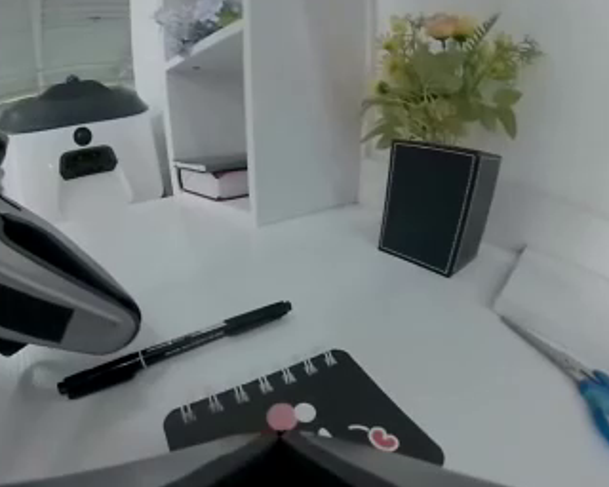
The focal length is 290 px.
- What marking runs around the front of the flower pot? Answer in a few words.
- A thin, light border line
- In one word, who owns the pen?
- Unknown
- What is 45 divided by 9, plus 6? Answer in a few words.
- It equals eleven
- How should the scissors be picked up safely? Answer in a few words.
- By the handles, blades closed
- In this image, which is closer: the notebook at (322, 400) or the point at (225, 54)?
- The notebook at (322, 400) is closer.
